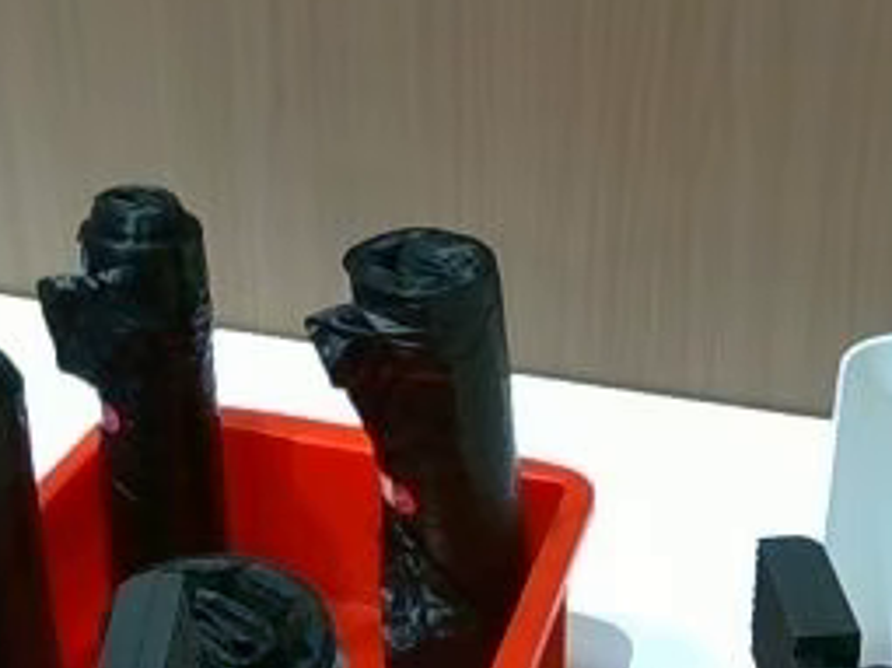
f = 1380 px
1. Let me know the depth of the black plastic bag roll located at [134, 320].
approximately 16.9 in
